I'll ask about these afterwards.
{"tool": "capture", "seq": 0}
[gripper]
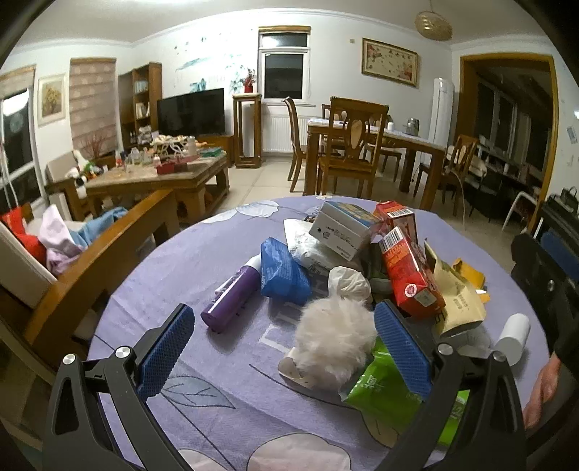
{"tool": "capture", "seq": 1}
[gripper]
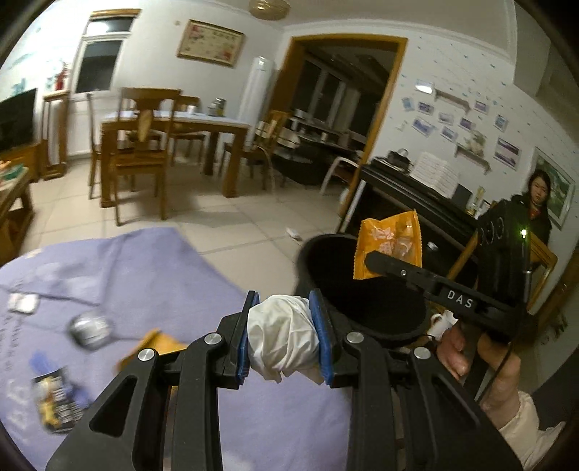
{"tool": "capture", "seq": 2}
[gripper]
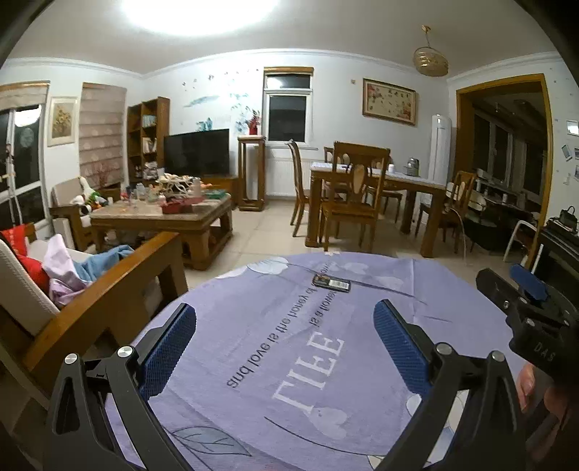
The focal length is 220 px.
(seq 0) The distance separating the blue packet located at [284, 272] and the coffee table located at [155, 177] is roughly 168.7 centimetres.
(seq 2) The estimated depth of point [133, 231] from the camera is 174.2 centimetres.
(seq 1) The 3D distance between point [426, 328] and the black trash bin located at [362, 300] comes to 19.2 centimetres.
